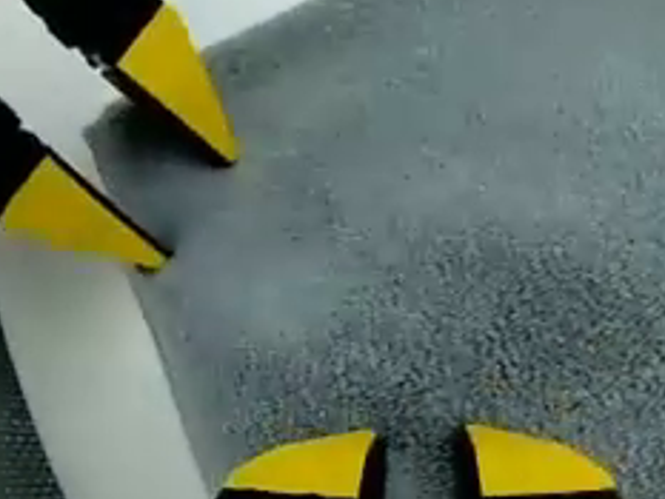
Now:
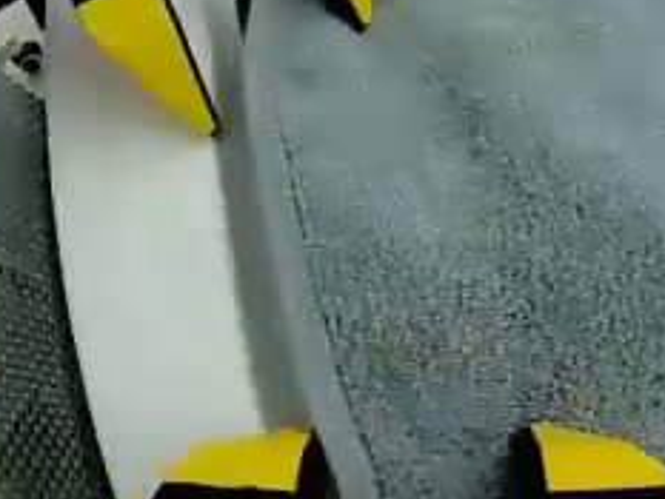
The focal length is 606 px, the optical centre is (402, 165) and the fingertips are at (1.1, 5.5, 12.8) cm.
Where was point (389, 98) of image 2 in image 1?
[257, 214]
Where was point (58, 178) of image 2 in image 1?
[17, 354]
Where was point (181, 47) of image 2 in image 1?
[106, 211]
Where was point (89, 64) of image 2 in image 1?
[19, 254]
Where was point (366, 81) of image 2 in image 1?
[234, 209]
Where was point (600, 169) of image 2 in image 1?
[463, 213]
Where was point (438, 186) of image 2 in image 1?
[304, 285]
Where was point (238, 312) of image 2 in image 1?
[181, 434]
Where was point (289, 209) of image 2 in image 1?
[184, 351]
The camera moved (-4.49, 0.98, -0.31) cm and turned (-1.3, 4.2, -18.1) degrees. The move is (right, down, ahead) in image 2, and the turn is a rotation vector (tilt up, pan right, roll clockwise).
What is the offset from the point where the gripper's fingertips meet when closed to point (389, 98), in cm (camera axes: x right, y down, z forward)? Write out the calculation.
Same point in image 1: (257, 214)
Lens distortion: small
Corrected for the turn = (257, 214) rotated by (1.3, -4.2, 18.1) degrees = (204, 146)
Shift in x = 204 - 389 = -185 px
Pixels from centre = 204 - 402 = -198 px
Depth = (focal length * move right - pixels from centre * move ahead) / shift = (606 * (-4.49) - (-198) * (-0.31)) / (-185) = (-2720.94 - 61.38) / (-185) = -2782.32 / (-185) = 15.0 cm
Right of the camera = (x - centre x) * depth / focal length = (389 - 402) * 15.0 / 606 = -0.3 cm
Down from the camera = (y - centre y) * depth / focal length = (98 - 165) * 15.0 / 606 = -1.7 cm
Offset = (right, down, depth) - fingertips = (-0.3, -1.7, 15.0) - (1.1, 5.5, 12.8) = (-1.4, -7.2, 2.2) cm
If I closed now, would that point be between the fingertips? no
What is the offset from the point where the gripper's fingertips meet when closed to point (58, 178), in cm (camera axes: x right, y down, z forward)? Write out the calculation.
Same point in image 1: (17, 354)
Lens distortion: too large to triangulate
Depth by eye ~ 14.4 cm
Right of the camera ~ -9.3 cm
Down from the camera ~ 0.3 cm
Offset = (right, down, depth) - fingertips = (-9.3, 0.3, 14.4) - (1.1, 5.5, 12.8) = (-10.4, -5.2, 1.6) cm
If I closed now, would that point be between the fingertips? no
